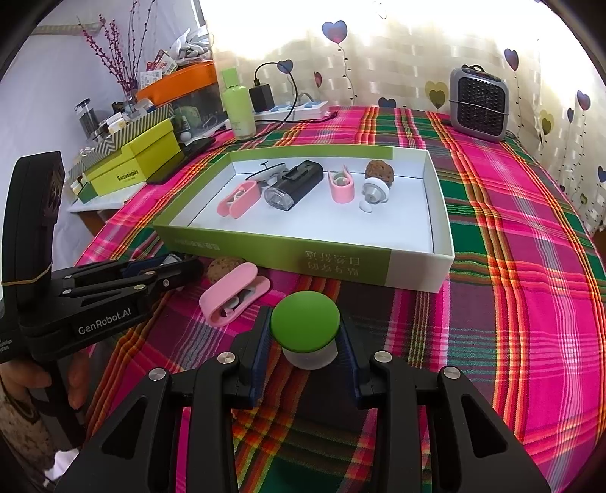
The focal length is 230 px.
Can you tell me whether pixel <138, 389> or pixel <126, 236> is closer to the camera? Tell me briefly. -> That's pixel <138, 389>.
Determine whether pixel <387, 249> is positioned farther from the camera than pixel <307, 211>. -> Nope.
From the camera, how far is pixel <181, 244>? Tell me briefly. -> 18.9 cm or so.
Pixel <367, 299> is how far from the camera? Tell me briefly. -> Somewhere near 14.2 cm.
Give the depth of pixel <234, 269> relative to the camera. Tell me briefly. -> 14.6 cm from the camera.
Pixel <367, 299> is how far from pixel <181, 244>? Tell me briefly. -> 16.1 cm or so.
